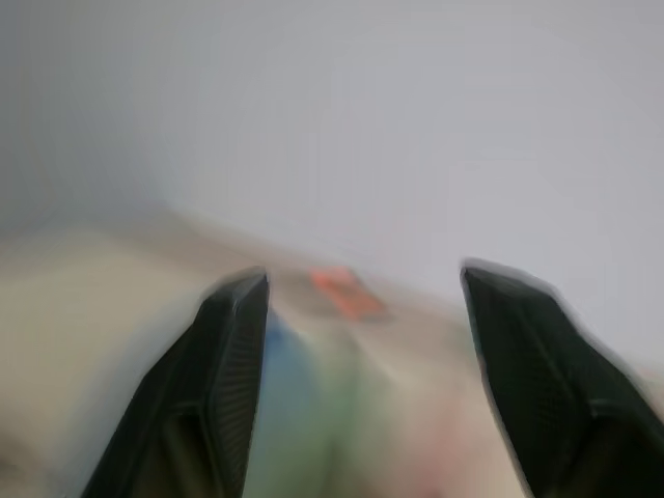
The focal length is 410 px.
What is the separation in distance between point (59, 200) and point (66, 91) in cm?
22.3

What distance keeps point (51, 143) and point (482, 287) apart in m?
0.978

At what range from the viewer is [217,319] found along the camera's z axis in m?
0.072

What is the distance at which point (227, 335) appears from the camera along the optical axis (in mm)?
70

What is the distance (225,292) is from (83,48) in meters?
0.971

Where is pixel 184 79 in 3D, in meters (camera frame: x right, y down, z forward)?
(-0.282, -0.335, 0.807)

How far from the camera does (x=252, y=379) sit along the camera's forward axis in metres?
0.084

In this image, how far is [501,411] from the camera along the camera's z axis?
0.083 m

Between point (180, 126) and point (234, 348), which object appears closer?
point (234, 348)

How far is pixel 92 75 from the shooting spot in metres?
0.830

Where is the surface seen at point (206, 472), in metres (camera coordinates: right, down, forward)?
(-0.019, 0.036, 0.066)

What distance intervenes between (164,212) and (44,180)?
0.812ft

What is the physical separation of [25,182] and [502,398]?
1.010 m

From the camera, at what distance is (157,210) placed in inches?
34.97

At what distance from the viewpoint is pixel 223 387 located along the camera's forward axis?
67 mm

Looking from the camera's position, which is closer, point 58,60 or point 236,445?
point 236,445

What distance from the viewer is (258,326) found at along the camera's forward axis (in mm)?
90

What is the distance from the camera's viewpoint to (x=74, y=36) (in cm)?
81.5

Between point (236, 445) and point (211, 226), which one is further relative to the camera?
point (211, 226)

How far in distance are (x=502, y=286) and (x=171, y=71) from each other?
883 mm

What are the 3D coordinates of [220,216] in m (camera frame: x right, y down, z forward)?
(-0.217, -0.065, 0.838)
